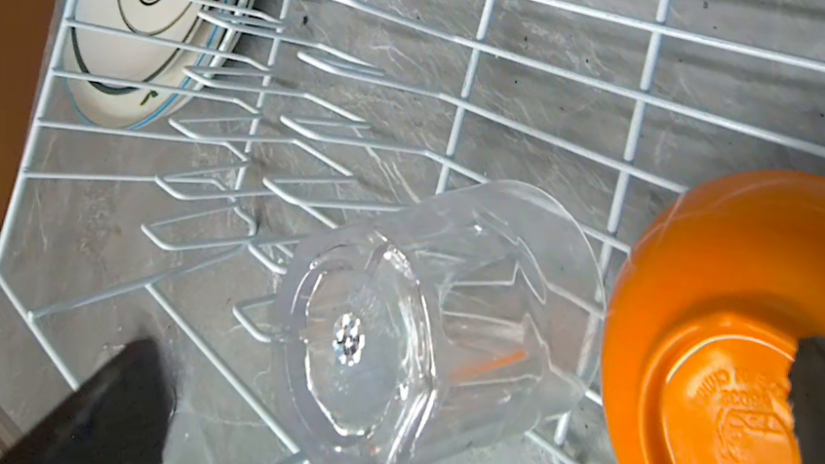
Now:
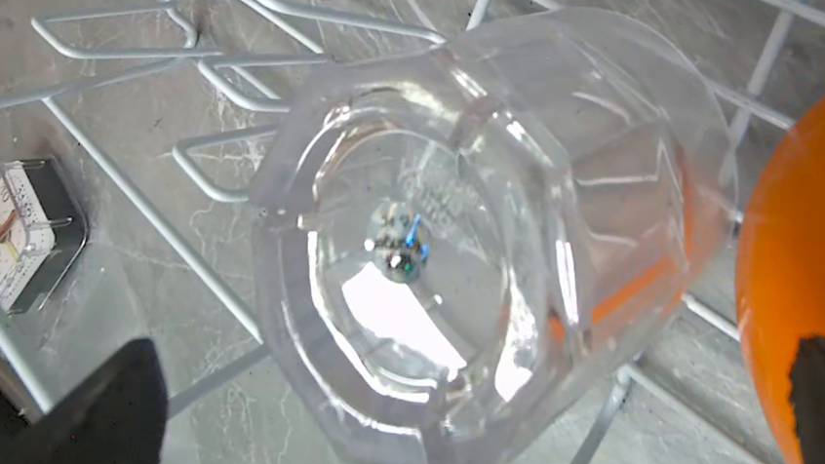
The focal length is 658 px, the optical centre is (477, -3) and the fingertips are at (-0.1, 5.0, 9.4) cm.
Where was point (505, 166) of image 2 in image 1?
[393, 282]
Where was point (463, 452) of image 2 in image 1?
[381, 458]
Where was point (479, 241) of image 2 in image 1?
[389, 330]
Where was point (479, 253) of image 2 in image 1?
[391, 338]
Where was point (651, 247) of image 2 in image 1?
[513, 332]
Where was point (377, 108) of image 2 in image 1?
[336, 256]
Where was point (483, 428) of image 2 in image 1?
[391, 441]
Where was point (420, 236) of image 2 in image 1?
[359, 332]
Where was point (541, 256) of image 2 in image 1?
[413, 332]
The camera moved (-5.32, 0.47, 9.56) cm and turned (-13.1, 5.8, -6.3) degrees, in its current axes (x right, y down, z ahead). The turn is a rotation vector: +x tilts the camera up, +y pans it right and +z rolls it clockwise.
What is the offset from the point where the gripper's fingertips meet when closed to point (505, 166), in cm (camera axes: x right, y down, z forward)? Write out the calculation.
Match in image 1: (393, 282)
Lens distortion: small
Corrected for the turn = (393, 282) rotated by (13.1, -5.8, 6.3) degrees = (310, 107)
Parallax in x = 310 - 505 = -195 px
Pixels from centre = 310 - 477 = -167 px
Depth = (focal length * move right - pixels from centre * move ahead) / parallax = (658 * (-5.32) - (-167) * 9.56) / (-195) = (-3500.56 - (-1596.52)) / (-195) = -1904.04 / (-195) = 9.8 cm
Right of the camera ≈ 0.4 cm
Down from the camera ≈ 2.3 cm
Offset = (right, down, depth) - fingertips = (0.4, 2.3, 9.8) - (-0.1, 5.0, 9.4) = (0.5, -2.7, 0.4) cm
Between the fingers? no
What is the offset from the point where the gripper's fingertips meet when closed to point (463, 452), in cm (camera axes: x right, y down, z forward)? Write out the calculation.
Match in image 1: (381, 458)
Lens distortion: small, but non-square pixels can throw off triangulation
Depth by eye ≈ 10.3 cm
Right of the camera ≈ -0.2 cm
Down from the camera ≈ 6.7 cm
Offset = (right, down, depth) - fingertips = (-0.2, 6.7, 10.3) - (-0.1, 5.0, 9.4) = (-0.1, 1.7, 0.9) cm
Between the fingers? no
